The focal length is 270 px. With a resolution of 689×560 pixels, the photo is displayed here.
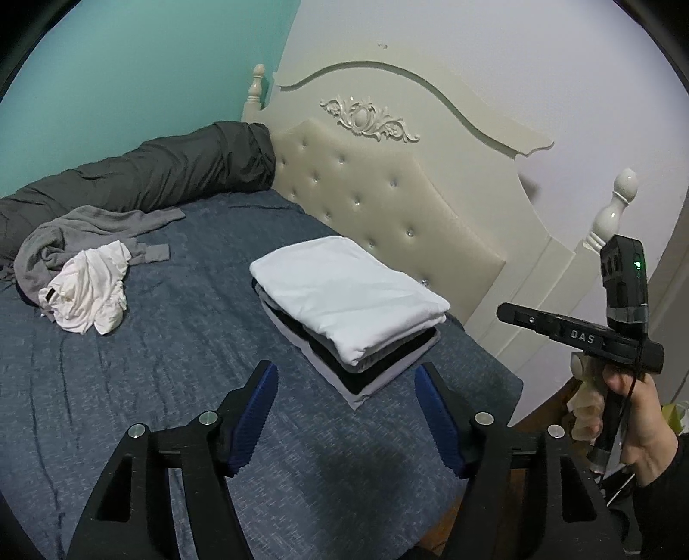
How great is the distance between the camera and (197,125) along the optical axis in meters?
0.88

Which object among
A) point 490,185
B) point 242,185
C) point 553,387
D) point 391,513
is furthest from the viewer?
point 242,185

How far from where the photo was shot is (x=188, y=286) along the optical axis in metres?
0.56

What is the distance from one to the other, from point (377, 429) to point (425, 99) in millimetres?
728

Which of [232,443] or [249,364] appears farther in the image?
[249,364]

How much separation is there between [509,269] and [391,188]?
364mm

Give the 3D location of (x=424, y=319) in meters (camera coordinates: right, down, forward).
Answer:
(0.128, 0.037, 0.425)

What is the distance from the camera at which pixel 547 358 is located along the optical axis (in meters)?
0.59

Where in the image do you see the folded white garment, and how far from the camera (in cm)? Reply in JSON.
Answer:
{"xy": [349, 297], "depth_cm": 44.3}

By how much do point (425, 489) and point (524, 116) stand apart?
74.2 centimetres

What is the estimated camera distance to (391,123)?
0.59m

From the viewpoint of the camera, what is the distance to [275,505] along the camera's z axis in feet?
0.93

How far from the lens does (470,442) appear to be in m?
0.07

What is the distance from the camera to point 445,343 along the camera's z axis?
0.58 m

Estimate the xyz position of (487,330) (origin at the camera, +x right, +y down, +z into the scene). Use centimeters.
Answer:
(37.0, 8.7, 63.2)

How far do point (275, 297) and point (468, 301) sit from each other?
465 mm

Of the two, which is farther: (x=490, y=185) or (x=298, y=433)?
(x=490, y=185)

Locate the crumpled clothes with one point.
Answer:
[86,288]

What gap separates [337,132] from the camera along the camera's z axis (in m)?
0.71
